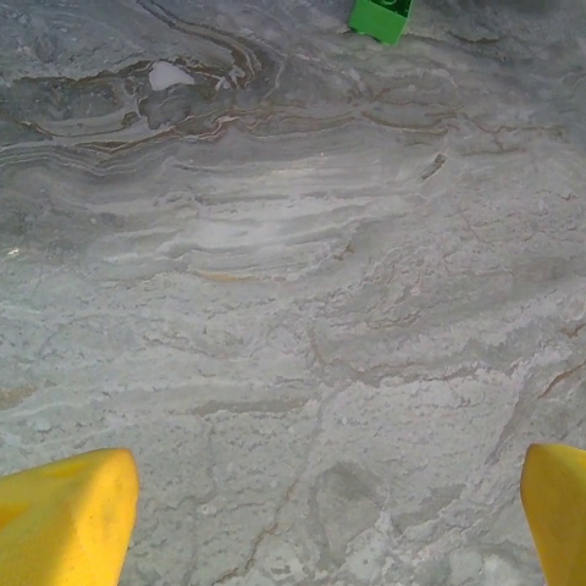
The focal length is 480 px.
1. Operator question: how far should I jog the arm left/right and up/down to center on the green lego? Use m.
0.031 meters to the right, then 0.097 meters up.
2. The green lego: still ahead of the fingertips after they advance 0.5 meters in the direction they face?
No.
